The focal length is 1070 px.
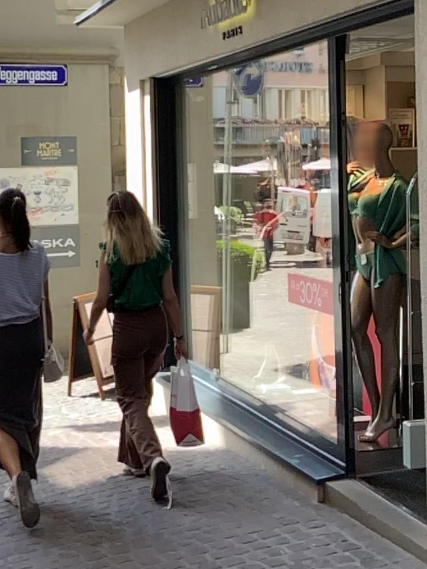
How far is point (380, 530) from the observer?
473 centimetres

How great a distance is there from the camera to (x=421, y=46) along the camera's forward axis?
12.6 ft

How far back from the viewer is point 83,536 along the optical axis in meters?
5.05

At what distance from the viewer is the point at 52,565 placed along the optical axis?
4.67 meters
